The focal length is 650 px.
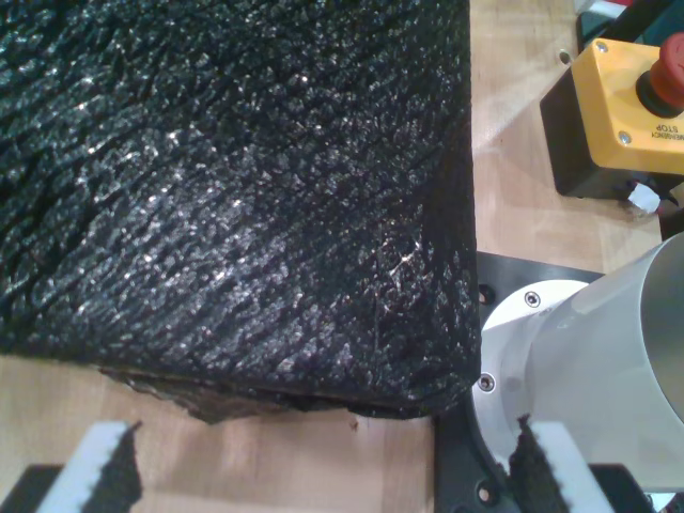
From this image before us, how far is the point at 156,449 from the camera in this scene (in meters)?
0.28

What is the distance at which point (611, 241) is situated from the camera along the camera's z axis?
1.265ft

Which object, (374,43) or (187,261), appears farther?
(374,43)

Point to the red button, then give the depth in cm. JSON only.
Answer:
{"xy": [665, 66], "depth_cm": 32.3}

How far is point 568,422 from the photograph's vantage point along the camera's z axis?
0.853 ft

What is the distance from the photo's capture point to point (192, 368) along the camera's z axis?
208mm

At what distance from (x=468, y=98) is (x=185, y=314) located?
16.4cm

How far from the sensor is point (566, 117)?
1.237 feet

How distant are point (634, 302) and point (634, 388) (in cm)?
3.4

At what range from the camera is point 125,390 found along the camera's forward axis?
0.945 ft

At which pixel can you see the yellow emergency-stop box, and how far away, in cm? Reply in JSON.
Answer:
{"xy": [625, 102], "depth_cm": 34.6}

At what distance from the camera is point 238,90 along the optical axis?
0.25 m

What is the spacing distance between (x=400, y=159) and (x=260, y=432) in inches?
5.39

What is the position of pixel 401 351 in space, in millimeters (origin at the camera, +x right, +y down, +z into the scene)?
(20, 31, 225)

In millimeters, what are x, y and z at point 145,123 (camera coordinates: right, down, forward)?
(-70, -49, 232)

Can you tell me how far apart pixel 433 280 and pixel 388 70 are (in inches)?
3.86

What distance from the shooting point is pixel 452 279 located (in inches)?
9.65

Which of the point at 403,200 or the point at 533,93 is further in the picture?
the point at 533,93

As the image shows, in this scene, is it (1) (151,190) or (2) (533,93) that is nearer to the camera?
(1) (151,190)
